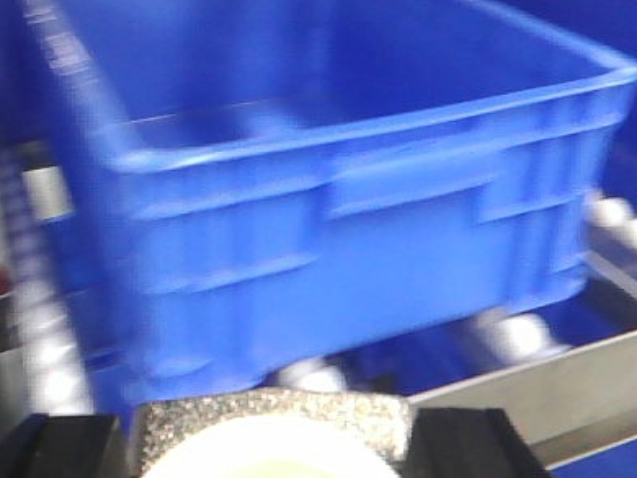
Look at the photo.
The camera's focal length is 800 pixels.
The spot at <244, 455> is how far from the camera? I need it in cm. 11.2
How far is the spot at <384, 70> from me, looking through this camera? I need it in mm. 759
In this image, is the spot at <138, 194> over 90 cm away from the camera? no
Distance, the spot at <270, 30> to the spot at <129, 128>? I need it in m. 0.178
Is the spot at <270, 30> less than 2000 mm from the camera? yes
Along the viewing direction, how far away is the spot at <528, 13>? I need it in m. 0.818
